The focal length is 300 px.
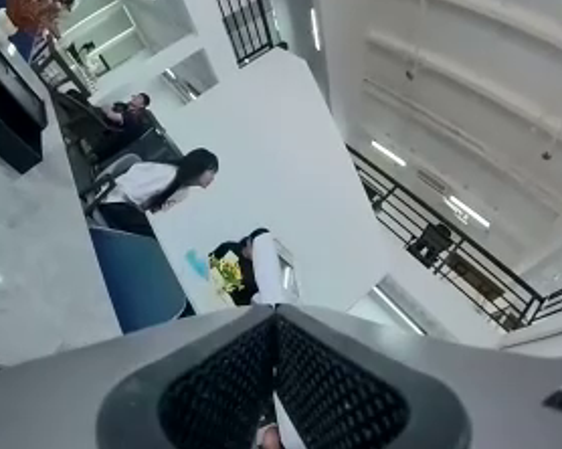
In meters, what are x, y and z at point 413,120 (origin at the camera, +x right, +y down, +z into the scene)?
(3.092, -2.296, 6.452)

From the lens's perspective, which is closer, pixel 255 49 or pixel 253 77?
pixel 253 77

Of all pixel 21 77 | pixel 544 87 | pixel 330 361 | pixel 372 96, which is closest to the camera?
pixel 330 361

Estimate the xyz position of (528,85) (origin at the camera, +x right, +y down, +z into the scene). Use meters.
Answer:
(4.160, -2.056, 3.917)

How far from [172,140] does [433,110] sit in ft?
17.636

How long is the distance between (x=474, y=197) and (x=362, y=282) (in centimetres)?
510.0

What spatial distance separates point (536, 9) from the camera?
2.902m

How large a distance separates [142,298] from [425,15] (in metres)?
6.086

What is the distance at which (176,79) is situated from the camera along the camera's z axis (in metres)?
5.206

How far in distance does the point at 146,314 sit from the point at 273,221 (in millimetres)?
2503

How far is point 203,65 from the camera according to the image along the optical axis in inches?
183.12

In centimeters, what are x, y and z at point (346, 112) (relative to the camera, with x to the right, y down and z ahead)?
(172.8, -284.3, 740.5)

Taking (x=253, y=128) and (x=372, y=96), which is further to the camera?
(x=372, y=96)

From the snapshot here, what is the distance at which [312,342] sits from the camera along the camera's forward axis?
97mm

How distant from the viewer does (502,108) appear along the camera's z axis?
14.946ft

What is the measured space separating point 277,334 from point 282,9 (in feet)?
20.131

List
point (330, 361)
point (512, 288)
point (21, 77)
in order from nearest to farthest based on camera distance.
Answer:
point (330, 361) → point (21, 77) → point (512, 288)

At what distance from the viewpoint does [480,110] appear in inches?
194.93

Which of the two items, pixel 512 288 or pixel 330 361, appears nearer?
pixel 330 361

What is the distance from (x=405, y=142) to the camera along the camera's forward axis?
7.193 meters

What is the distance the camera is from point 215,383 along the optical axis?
3.43 inches

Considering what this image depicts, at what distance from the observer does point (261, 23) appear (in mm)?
4525

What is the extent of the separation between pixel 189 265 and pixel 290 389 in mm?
1721
